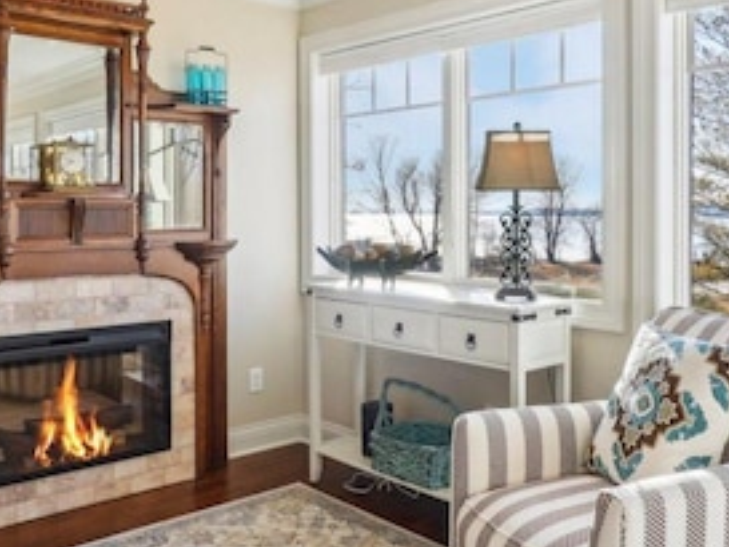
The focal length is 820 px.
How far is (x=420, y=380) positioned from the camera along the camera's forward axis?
12.9ft

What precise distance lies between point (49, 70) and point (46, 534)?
6.11ft

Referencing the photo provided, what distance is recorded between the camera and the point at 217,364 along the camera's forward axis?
4066mm

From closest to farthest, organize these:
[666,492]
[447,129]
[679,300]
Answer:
[666,492]
[679,300]
[447,129]

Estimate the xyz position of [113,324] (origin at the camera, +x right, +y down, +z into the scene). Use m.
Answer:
(-1.10, 0.21, 3.73)

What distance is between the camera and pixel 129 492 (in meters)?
3.78

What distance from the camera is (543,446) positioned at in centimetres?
238

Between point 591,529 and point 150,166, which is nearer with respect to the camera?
point 591,529

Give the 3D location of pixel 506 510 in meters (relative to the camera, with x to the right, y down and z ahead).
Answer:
(0.37, 0.61, 2.15)

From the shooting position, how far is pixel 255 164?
14.0ft

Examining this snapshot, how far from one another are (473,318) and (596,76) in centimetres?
107

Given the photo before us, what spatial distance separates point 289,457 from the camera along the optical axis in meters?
4.20

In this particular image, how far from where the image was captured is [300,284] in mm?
4480

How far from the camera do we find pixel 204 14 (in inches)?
157

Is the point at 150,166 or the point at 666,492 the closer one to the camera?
the point at 666,492

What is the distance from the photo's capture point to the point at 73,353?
12.0 feet

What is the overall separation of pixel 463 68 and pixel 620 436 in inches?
79.3

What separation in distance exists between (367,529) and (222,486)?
854mm

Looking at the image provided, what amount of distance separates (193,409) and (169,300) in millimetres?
536

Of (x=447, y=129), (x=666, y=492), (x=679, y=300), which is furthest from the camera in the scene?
(x=447, y=129)

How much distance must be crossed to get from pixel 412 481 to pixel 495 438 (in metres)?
1.06

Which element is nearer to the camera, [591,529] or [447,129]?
[591,529]

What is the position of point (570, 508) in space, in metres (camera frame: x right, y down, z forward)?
(0.53, 0.60, 2.11)
